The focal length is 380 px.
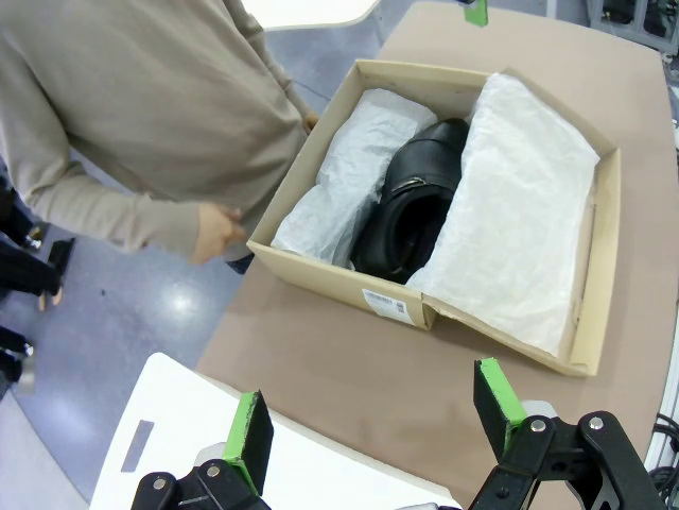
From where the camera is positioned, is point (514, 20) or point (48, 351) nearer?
point (514, 20)

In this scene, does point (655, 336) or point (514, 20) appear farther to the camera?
point (514, 20)

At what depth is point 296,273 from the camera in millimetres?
469

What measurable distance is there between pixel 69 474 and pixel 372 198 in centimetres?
223.3

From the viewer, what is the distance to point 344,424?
17.20 inches

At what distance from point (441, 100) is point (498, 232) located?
0.852 ft

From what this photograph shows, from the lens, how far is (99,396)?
1.657 m

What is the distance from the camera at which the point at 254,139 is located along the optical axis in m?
0.610

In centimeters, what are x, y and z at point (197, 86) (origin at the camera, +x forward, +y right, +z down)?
(49.0, -20.4, -25.0)

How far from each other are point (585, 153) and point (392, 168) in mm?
277

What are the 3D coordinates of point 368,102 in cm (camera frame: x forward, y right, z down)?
(54.2, 4.3, -23.6)

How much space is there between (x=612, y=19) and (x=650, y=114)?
1.901 m

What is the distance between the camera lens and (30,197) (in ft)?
1.310

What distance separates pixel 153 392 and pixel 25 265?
2.187 metres

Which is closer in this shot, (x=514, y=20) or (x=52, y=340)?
(x=514, y=20)

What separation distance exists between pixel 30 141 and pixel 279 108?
421 millimetres

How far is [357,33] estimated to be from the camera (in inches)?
85.01

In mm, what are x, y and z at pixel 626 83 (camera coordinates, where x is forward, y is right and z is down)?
(529, 545, -337)

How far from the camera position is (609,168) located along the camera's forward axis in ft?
1.480

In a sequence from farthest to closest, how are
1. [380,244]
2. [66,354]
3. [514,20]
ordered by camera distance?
[66,354] > [514,20] > [380,244]

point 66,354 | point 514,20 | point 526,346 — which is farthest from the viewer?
point 66,354

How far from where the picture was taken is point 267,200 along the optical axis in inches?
28.18

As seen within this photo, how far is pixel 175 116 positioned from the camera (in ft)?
1.599
